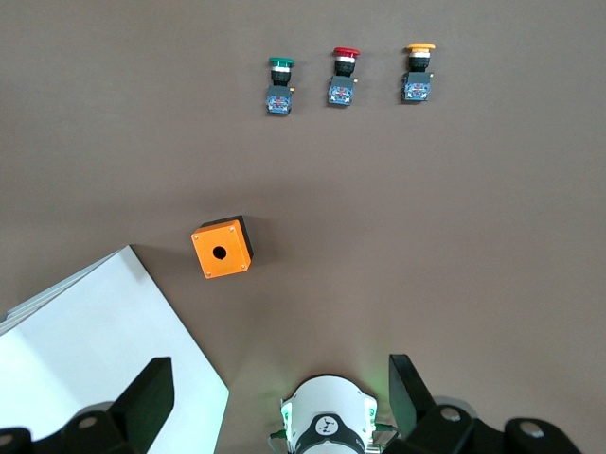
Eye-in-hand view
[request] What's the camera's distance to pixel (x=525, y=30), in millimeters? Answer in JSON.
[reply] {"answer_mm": 521}
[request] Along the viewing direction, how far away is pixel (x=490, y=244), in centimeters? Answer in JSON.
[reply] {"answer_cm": 62.0}
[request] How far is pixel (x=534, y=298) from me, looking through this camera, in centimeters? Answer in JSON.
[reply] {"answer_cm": 64.8}
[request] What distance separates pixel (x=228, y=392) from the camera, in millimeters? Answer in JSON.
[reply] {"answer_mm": 734}
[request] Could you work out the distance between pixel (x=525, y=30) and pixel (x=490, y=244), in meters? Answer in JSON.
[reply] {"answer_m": 0.327}
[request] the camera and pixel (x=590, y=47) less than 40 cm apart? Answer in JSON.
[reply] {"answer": false}
